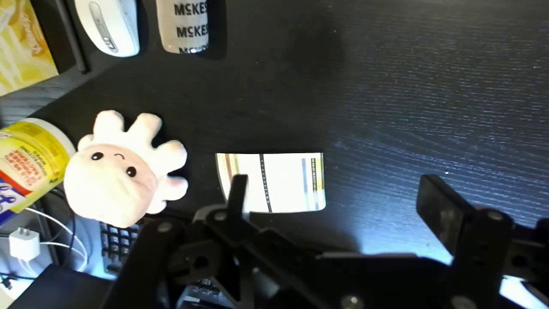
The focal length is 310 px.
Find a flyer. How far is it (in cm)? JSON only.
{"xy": [285, 182], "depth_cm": 43.8}
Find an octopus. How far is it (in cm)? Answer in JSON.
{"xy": [113, 184], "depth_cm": 38.6}
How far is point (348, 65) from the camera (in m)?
0.36
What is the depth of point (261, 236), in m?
0.10
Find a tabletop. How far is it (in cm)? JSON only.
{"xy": [291, 86], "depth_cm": 38.1}
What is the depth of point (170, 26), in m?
0.32
